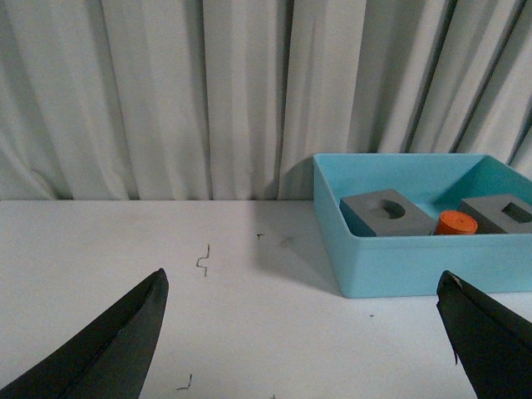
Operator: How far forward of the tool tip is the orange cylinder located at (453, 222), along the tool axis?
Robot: 28.0 cm.
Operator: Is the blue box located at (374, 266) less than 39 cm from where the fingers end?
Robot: Yes.
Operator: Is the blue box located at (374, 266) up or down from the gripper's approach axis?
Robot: Down.
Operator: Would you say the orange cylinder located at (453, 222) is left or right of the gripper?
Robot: Right.
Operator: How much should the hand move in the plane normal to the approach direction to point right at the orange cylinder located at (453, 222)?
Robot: Right by 23.4 cm and down by 16.4 cm.
